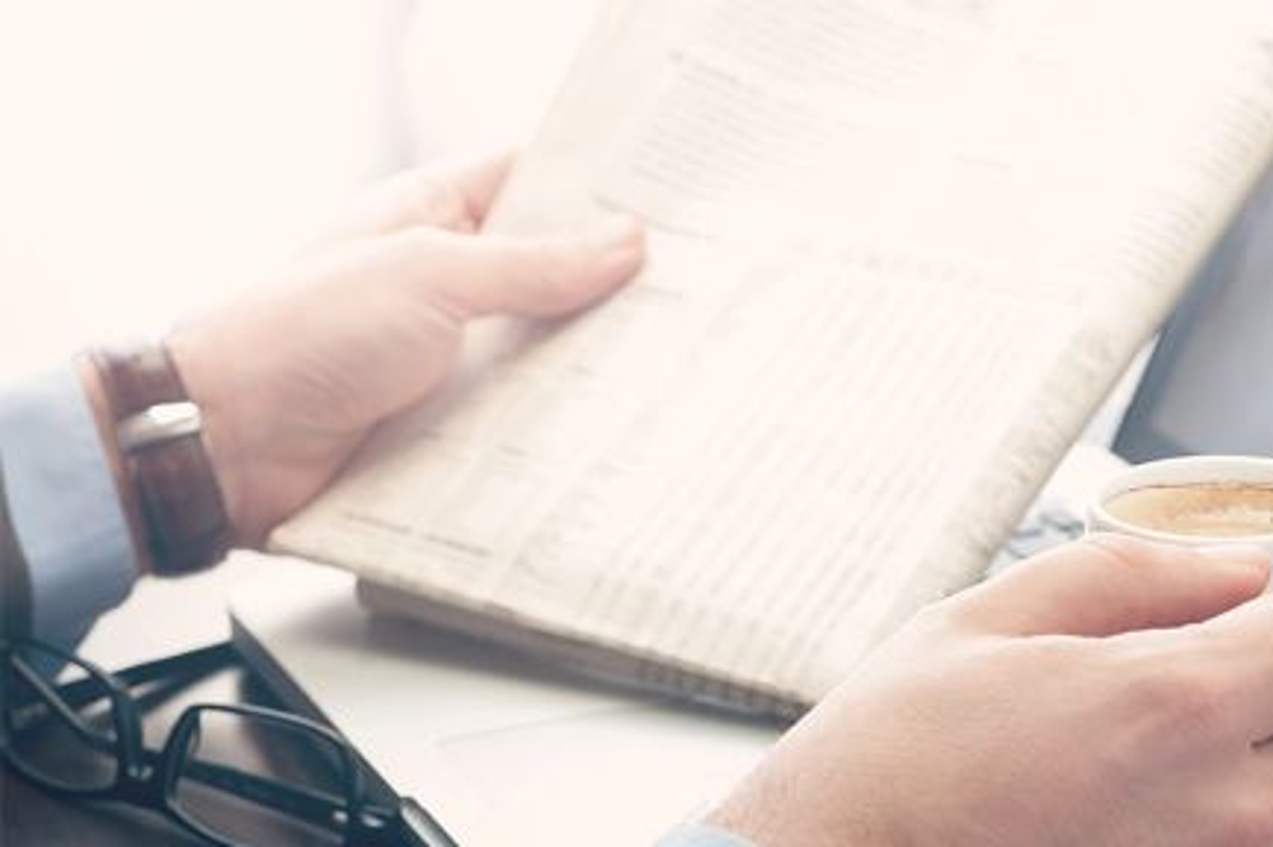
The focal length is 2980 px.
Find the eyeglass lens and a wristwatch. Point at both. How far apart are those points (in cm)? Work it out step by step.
Eyeglass lens: pixel (251, 789), depth: about 73.6 cm
Wristwatch: pixel (166, 460), depth: about 84.3 cm
Difference in the image plane: about 9.3 cm
Depth difference = 84.3 - 73.6 = 10.7 cm
Distance = sqrt(difference in the image plane^2 + depth difference^2) = sqrt(9.3^2 + 10.7^2) = 14.2 cm
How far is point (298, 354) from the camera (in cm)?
84.4
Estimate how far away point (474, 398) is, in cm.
81.7
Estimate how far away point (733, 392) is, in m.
0.779
